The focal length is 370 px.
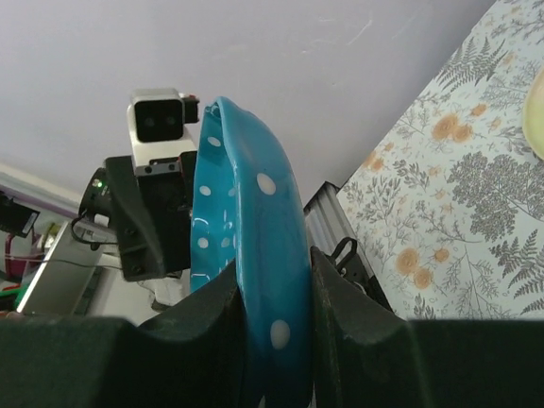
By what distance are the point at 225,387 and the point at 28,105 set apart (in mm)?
726

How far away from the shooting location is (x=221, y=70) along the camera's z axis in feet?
2.118

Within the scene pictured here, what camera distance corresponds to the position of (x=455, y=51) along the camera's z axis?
25.79 inches

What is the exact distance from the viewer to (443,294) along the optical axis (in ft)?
1.453

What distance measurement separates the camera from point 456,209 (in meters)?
0.480

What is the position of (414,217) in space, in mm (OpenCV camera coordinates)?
(210, 20, 540)

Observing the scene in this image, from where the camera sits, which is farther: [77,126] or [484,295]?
[77,126]

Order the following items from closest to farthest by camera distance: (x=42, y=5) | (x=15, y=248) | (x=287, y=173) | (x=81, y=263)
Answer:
(x=287, y=173) < (x=42, y=5) < (x=81, y=263) < (x=15, y=248)

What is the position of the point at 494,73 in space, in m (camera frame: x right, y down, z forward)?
(0.324, -0.190, 0.526)

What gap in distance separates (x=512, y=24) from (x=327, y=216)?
0.437m

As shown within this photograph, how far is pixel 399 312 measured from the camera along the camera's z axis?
490 mm

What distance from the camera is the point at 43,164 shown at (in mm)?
705

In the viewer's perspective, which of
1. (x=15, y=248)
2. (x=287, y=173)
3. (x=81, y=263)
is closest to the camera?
(x=287, y=173)

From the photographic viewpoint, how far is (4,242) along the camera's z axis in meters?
2.549

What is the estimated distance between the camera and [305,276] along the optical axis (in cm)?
11.6

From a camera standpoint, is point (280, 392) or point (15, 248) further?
point (15, 248)

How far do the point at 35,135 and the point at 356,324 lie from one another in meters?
0.759

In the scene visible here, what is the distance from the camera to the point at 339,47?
2.110ft

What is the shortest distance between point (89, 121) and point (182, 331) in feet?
2.288

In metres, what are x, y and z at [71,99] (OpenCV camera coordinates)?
(-0.345, -0.180, 0.646)

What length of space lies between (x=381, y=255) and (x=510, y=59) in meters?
0.335

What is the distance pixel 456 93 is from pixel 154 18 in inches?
19.43

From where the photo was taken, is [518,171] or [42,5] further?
[42,5]
